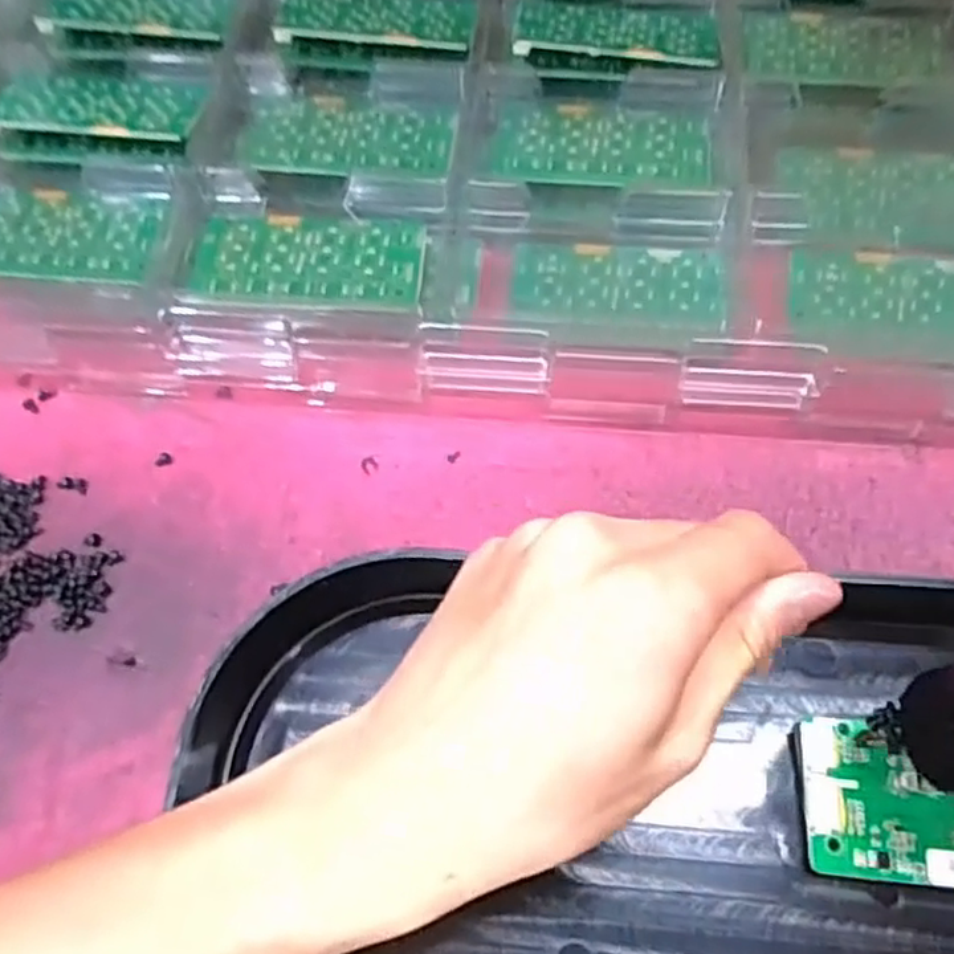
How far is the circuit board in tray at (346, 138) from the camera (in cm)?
39.3
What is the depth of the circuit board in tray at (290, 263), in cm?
36.1
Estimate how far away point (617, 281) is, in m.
0.365
